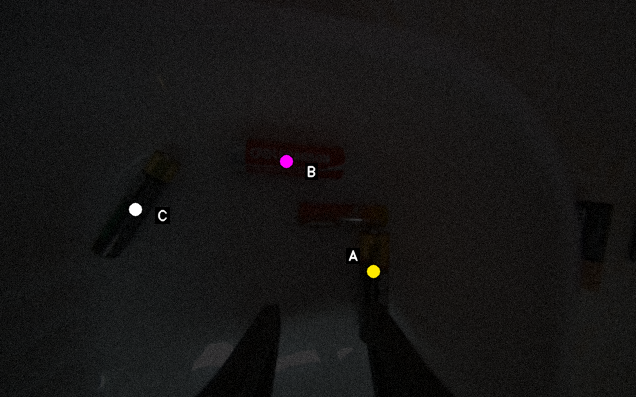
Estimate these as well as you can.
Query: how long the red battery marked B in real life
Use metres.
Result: That's around 0.05 meters.
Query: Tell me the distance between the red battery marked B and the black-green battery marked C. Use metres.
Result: Close to 0.06 meters.
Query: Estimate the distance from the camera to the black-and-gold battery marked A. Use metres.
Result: Around 0.10 meters.
